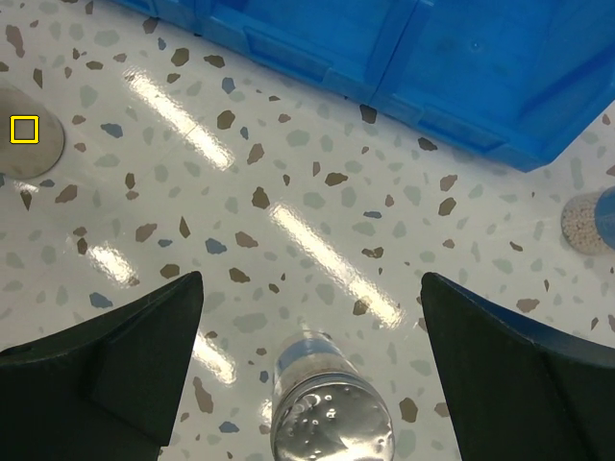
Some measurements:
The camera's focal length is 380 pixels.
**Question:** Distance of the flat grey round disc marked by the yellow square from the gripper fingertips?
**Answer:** ~26.1 cm

